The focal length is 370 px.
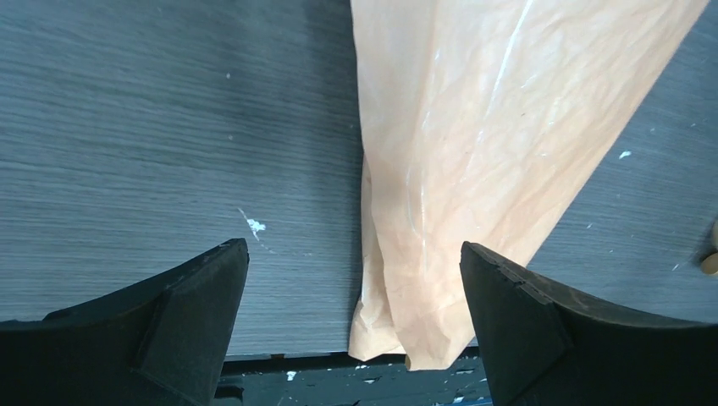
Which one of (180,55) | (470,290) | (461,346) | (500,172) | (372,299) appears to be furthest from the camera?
(461,346)

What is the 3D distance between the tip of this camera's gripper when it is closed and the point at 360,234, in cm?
8.7

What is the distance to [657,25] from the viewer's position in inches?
7.02

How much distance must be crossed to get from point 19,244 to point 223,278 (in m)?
0.131

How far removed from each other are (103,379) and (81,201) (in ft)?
0.480

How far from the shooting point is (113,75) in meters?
0.160

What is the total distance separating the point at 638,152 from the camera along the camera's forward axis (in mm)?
286

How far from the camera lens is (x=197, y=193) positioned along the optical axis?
193mm

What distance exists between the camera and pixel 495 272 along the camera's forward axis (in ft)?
0.365

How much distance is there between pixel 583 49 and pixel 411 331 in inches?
6.72

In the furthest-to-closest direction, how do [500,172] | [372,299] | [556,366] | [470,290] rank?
[372,299]
[500,172]
[470,290]
[556,366]

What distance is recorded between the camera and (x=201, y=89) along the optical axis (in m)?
0.173

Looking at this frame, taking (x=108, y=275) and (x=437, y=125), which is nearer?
(x=437, y=125)

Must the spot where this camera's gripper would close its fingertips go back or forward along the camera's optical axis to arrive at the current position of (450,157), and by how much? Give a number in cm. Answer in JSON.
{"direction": "forward", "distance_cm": 2.8}

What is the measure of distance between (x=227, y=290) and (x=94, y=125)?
10.7 cm

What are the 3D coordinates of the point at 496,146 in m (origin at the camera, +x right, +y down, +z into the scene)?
(0.069, -0.029, 0.184)

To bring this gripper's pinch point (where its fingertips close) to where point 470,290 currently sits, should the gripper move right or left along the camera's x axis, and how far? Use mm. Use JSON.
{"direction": "right", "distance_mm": 45}

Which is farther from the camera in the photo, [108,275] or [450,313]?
[450,313]

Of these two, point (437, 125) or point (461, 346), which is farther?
point (461, 346)

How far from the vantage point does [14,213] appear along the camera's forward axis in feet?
0.559

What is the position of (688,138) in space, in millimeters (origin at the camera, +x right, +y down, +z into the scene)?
(271, -54, 297)

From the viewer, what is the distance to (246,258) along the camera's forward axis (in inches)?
6.02

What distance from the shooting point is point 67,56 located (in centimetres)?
15.2

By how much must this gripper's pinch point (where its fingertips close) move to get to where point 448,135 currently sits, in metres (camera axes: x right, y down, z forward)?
(0.045, -0.050, 0.021)

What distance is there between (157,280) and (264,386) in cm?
19.8

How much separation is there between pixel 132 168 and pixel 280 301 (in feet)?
0.387

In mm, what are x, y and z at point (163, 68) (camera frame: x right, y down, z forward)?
(-89, -62, 165)
